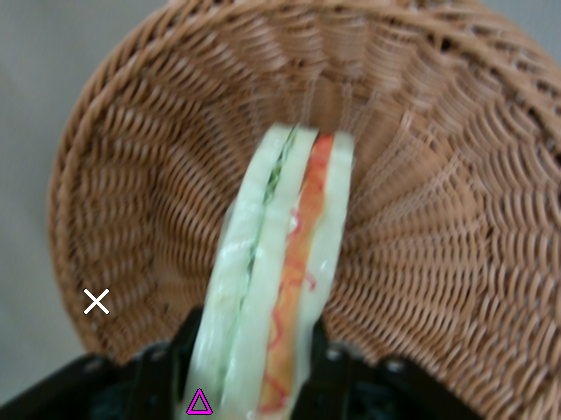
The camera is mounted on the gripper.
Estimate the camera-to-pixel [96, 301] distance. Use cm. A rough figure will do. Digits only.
22

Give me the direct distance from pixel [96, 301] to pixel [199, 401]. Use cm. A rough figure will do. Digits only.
14

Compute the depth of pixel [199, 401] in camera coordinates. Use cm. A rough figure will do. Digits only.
12

